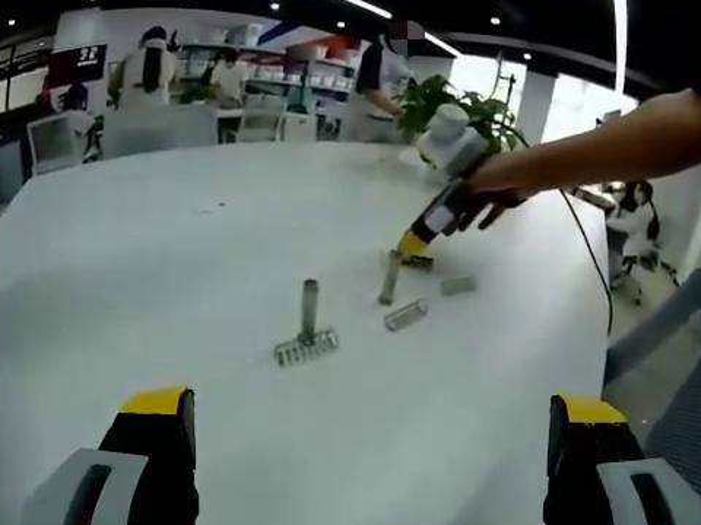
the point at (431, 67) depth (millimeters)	4759
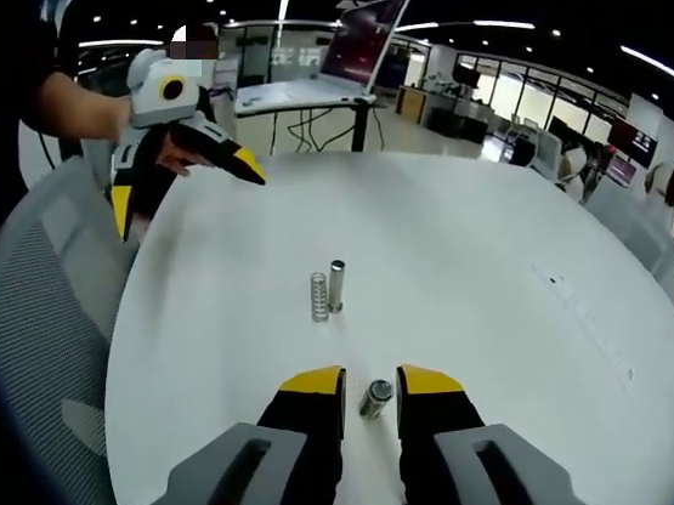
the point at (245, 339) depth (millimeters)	212
